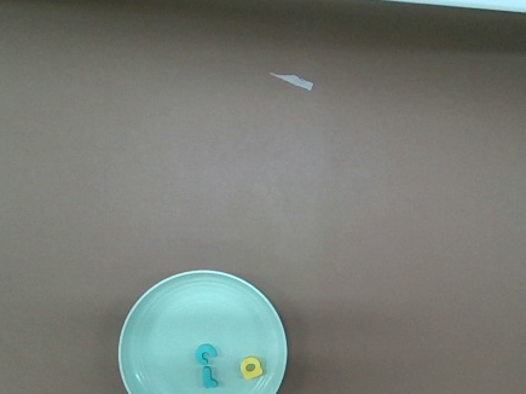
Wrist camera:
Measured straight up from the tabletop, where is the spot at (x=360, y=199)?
0.0 centimeters
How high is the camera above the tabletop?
58.1 centimeters
